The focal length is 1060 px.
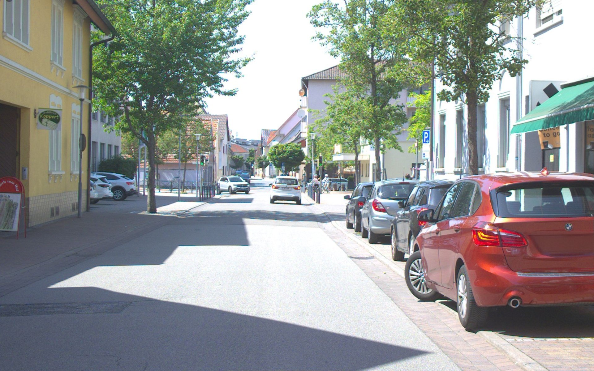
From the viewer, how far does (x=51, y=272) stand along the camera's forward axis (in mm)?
15183

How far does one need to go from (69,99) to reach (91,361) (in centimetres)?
2755

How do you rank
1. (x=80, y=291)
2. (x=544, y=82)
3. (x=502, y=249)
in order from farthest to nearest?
(x=544, y=82)
(x=80, y=291)
(x=502, y=249)

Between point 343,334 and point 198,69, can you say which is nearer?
point 343,334

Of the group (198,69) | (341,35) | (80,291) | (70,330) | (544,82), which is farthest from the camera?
(198,69)

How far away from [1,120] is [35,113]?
472 centimetres

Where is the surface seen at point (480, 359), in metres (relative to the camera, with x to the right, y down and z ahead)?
(1.52, 1.45, 8.69)

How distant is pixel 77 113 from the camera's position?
3612 centimetres

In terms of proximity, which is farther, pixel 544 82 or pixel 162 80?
pixel 162 80

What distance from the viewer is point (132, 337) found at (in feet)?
29.3

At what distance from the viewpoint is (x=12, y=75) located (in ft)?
83.7

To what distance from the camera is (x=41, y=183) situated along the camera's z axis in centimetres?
3003

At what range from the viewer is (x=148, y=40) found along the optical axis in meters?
40.0

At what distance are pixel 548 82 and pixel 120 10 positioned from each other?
24911 millimetres

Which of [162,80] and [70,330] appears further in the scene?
[162,80]

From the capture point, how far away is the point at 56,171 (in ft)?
105

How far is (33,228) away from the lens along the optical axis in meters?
25.0

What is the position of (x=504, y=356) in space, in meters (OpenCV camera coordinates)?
(1.77, 1.47, 8.94)

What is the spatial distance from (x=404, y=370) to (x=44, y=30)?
78.0ft

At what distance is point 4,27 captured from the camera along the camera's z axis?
2450 cm

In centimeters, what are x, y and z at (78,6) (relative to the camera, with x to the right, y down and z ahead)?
(-730, -584, 3566)

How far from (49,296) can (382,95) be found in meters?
18.1

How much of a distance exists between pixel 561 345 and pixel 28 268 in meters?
9.28
